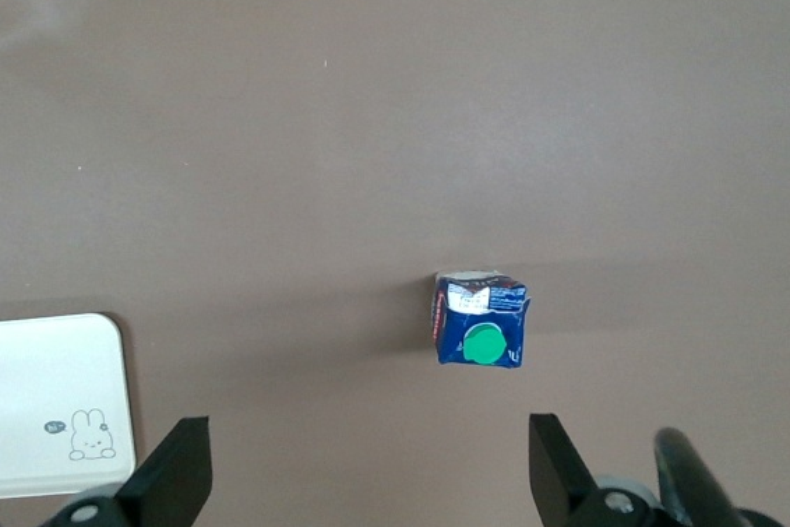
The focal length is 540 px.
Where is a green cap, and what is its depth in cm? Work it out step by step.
Pixel: (483, 340)
Edges: (464, 343), (505, 343)
Size in pixels = 505 - 464 = 41 px
Actual size ≈ 3.3 cm
Depth = focal length × actual size / size in pixels = 540 × 3.3 / 41 = 43.5 cm
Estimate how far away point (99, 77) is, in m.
0.65
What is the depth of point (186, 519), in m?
0.13
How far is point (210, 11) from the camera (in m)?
0.64
